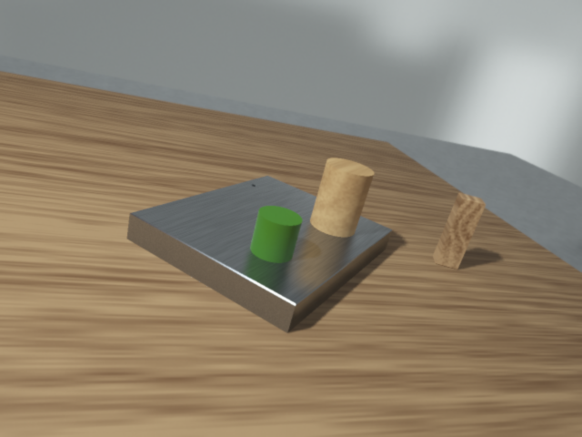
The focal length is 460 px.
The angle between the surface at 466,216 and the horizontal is 90 degrees.
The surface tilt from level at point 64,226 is 0 degrees.
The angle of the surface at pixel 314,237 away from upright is 90 degrees.
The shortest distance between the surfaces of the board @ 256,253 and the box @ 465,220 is 4.1 cm.
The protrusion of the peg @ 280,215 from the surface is 2.5 cm.
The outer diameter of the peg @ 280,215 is 2.7 cm.
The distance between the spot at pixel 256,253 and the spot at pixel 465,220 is 17.6 cm.
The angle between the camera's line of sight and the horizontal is 23 degrees.
